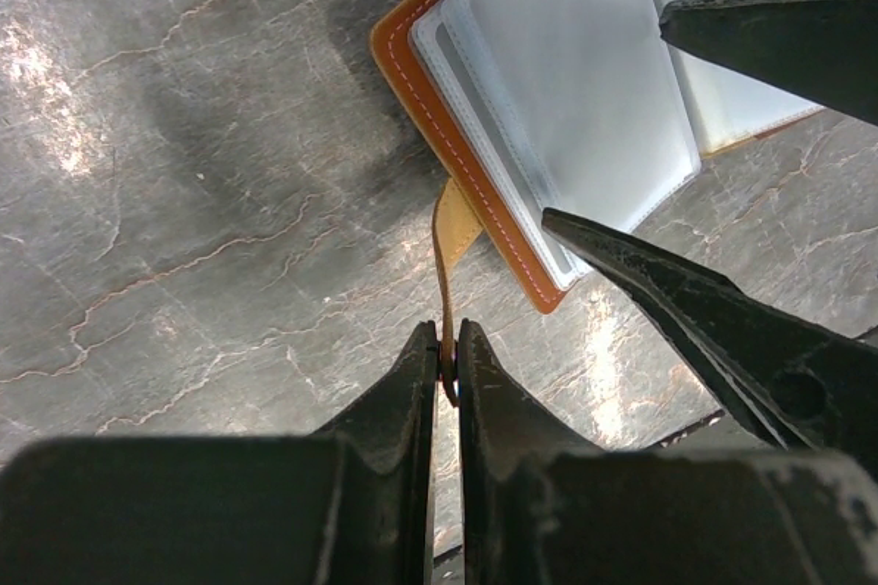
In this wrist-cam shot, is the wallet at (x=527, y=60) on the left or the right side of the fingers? That's right.
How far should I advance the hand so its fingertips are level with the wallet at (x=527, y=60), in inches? Approx. 2.0 inches.
